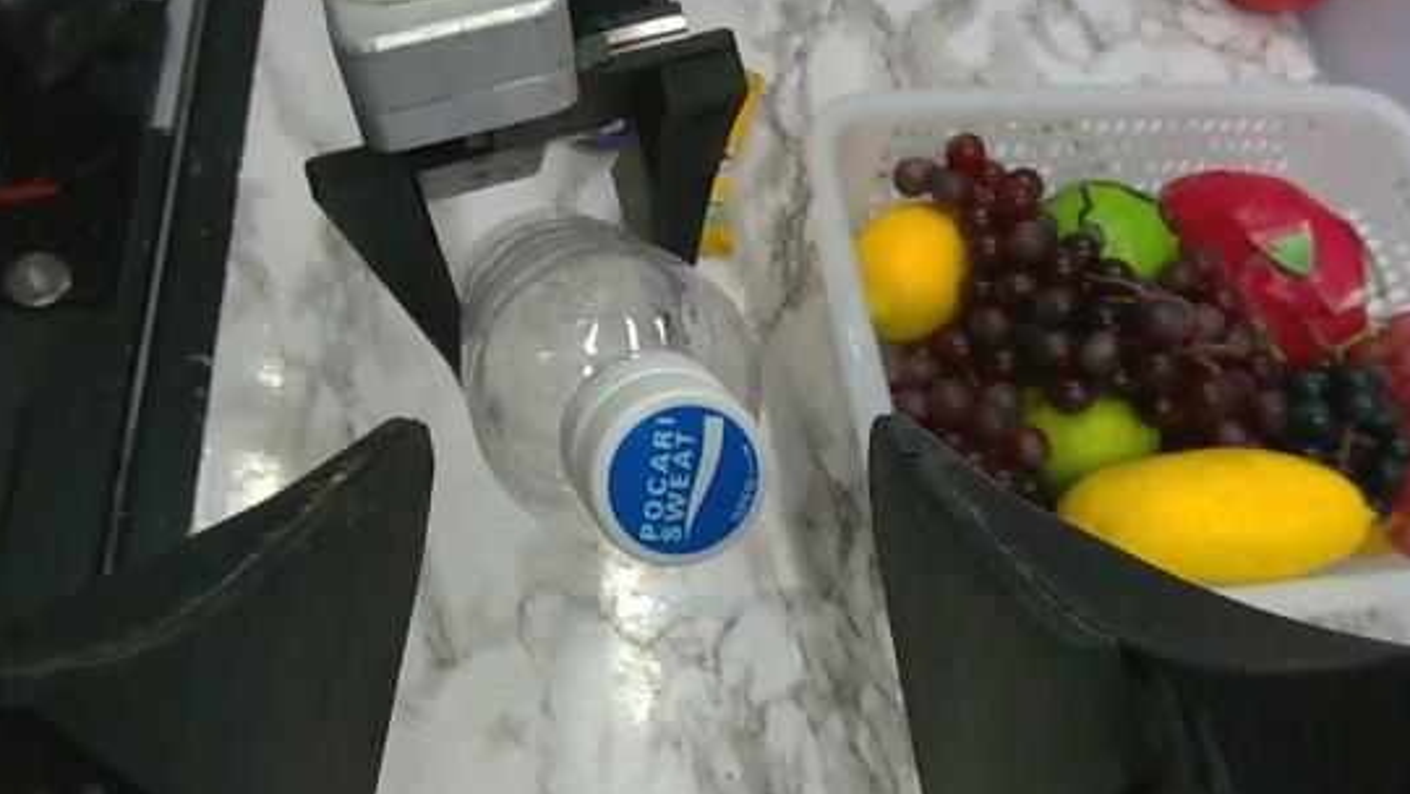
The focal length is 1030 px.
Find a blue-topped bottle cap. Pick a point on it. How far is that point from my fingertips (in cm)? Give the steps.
Where the fingertips would meet: at (646, 444), depth ≈ 14.9 cm
Blue-topped bottle cap: at (669, 479), depth ≈ 15.7 cm
Forward = object depth - fingertip depth = 15.7 - 14.9 = 0.8 cm
Right of the fingertips ≈ 0.3 cm
Down from the fingertips ≈ 0.6 cm
Straight-line distance = √(forward² + right² + down²) = √(0.8² + 0.3² + 0.6²) = 1.0 cm
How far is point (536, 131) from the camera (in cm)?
27.4
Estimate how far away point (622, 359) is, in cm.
18.5
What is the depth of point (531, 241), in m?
0.212
